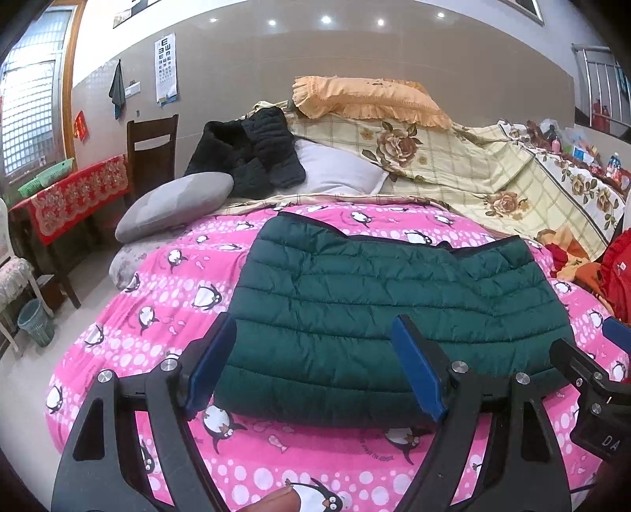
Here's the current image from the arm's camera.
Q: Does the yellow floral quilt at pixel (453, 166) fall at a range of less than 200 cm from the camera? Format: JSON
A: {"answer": true}
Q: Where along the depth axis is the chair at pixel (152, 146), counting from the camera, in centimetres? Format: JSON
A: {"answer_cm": 96.9}
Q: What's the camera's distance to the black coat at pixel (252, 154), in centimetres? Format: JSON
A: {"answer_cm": 82.5}
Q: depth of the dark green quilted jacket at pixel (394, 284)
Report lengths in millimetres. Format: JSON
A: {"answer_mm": 247}
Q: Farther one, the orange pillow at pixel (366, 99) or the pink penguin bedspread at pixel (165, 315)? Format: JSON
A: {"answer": "orange pillow"}
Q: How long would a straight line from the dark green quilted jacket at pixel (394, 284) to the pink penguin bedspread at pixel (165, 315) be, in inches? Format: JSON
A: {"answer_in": 13.4}
